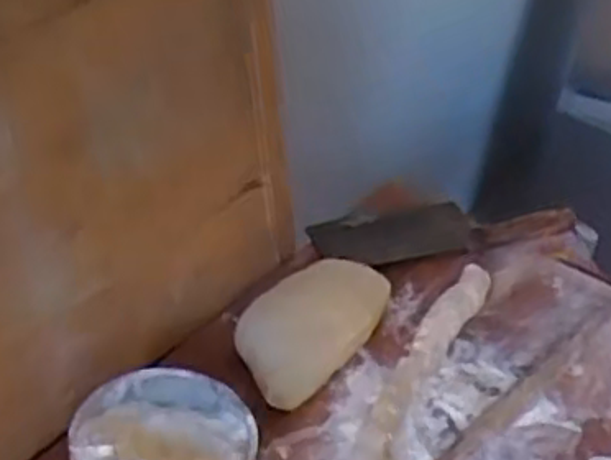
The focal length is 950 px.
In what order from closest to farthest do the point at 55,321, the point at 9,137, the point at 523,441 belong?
the point at 9,137
the point at 55,321
the point at 523,441

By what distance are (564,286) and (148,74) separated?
0.49 metres

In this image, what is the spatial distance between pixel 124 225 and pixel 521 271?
1.473 ft

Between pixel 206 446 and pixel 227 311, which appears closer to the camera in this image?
pixel 206 446

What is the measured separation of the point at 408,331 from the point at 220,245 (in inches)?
8.09

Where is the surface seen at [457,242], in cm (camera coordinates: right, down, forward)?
(16.8, 1.5, 108.2)

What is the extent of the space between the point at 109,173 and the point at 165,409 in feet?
0.68

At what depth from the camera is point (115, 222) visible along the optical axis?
831 millimetres

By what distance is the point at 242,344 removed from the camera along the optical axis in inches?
34.24

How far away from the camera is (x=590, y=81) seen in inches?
62.16

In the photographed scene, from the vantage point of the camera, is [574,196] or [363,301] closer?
[363,301]

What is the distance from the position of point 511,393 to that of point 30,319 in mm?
442

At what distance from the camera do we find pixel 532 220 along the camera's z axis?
1.10m

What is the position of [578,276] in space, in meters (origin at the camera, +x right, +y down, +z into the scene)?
(0.294, 0.052, 1.055)

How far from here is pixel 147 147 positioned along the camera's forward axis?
85.0cm

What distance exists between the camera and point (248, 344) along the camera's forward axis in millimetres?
858

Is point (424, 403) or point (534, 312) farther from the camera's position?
point (534, 312)

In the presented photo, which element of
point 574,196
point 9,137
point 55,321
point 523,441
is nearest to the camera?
point 9,137

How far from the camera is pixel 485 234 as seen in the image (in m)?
1.08

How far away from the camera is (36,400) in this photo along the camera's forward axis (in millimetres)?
785

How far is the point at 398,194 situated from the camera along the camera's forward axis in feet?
3.81

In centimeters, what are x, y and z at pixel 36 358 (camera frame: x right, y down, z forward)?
(-22.4, 10.7, 77.7)

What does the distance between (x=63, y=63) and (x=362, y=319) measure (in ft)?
1.21
